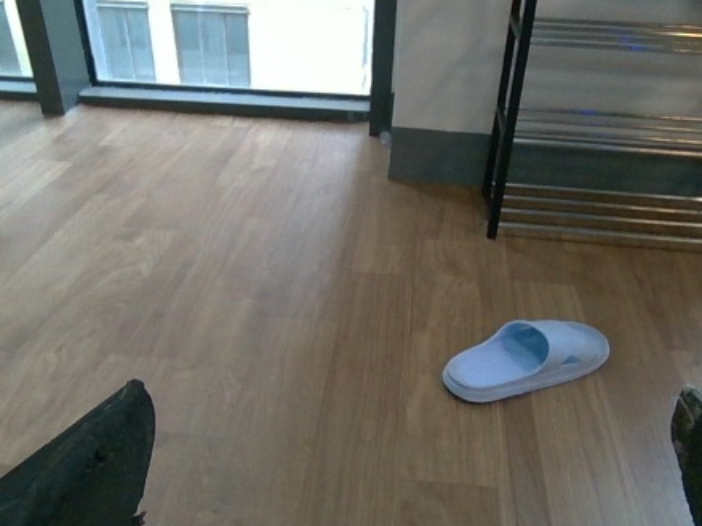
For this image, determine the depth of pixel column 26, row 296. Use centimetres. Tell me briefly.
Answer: Roughly 99.3 centimetres from the viewpoint.
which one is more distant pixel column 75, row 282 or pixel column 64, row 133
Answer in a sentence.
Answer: Pixel column 64, row 133 is further.
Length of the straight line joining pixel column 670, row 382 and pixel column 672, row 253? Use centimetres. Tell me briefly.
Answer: ~37.3 centimetres
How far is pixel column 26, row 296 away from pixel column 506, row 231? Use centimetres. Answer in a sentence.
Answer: My estimate is 83.0 centimetres.
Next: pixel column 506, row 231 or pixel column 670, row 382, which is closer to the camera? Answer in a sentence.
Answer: The nearer one is pixel column 670, row 382.
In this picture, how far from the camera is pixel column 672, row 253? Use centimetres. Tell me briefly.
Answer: Maybe 112.7 centimetres.
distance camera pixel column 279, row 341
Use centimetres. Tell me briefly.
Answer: 90.2 centimetres, roughly.
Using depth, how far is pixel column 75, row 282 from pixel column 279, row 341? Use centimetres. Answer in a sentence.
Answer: I get 37.6 centimetres.
